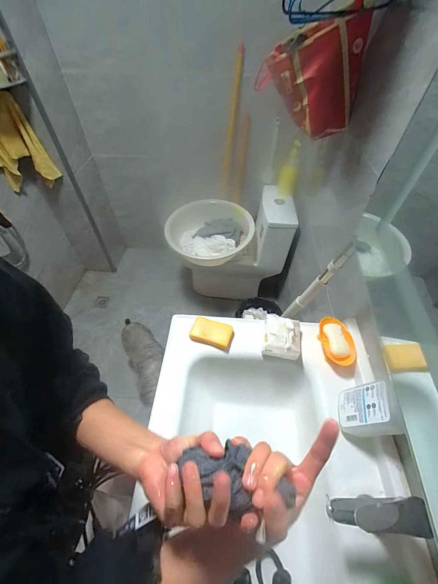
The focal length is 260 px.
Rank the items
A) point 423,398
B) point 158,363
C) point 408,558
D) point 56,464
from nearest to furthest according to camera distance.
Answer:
point 56,464
point 408,558
point 423,398
point 158,363

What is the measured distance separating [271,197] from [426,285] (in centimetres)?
118.5

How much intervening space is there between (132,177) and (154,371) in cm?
121.7

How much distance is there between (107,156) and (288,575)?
186.0 cm

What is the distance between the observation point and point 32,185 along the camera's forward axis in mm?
1366

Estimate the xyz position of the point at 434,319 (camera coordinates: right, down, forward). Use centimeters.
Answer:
(134.5, 17.5, 159.4)

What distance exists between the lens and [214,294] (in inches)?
67.11

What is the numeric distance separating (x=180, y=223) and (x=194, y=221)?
84 mm

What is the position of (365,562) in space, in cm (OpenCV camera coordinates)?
(24.2, 44.9, 42.4)

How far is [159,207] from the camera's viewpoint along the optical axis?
1.786 metres

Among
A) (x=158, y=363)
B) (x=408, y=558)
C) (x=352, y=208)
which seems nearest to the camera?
(x=408, y=558)

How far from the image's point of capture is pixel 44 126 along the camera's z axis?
1203 millimetres

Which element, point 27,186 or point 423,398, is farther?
point 27,186

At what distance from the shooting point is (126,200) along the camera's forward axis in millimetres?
1730

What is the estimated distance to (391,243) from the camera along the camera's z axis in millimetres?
1295

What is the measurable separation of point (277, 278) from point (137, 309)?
896 millimetres

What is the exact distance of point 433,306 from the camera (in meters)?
1.618

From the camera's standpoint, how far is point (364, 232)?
135.0 cm

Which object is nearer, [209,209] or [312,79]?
[312,79]

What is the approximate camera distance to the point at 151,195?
5.656ft

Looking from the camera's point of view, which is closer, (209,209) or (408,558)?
(408,558)

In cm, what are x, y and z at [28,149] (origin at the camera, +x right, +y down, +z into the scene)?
(-89.6, -67.0, 120.0)

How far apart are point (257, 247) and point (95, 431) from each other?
1.255m
